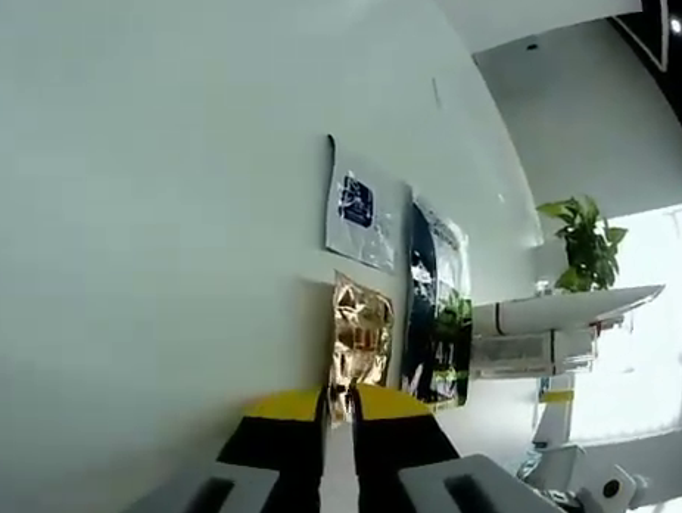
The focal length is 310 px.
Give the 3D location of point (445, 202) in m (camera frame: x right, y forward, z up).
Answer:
(0.096, 0.271, 0.049)

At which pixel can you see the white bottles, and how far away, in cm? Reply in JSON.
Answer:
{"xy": [542, 327], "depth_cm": 20.4}

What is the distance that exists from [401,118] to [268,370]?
0.210m

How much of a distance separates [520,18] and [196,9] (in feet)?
9.200

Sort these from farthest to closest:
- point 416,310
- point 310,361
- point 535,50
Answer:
point 535,50
point 416,310
point 310,361

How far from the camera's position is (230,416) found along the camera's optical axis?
0.302 feet

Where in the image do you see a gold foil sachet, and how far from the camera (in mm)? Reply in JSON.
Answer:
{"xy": [361, 335], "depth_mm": 141}

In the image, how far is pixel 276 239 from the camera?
0.120 metres

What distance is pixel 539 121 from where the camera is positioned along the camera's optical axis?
221.1 centimetres

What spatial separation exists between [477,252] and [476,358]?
13.4 cm

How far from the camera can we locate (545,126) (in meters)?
2.174

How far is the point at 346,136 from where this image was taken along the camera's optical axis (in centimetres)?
16.7

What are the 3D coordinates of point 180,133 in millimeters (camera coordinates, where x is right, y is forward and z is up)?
(-56, 92, 42)

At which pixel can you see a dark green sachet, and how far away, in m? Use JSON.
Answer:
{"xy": [438, 305], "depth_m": 0.207}

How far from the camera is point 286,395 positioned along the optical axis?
10.0 centimetres

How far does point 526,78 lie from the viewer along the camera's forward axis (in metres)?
2.300

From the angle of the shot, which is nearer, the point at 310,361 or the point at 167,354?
the point at 167,354

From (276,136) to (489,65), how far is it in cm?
352.8

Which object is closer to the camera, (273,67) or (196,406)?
(196,406)

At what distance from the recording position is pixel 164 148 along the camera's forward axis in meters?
0.087

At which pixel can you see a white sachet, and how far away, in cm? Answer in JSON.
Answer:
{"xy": [358, 205], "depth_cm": 16.4}

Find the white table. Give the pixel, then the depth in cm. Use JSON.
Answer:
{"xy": [71, 239], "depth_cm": 6.2}
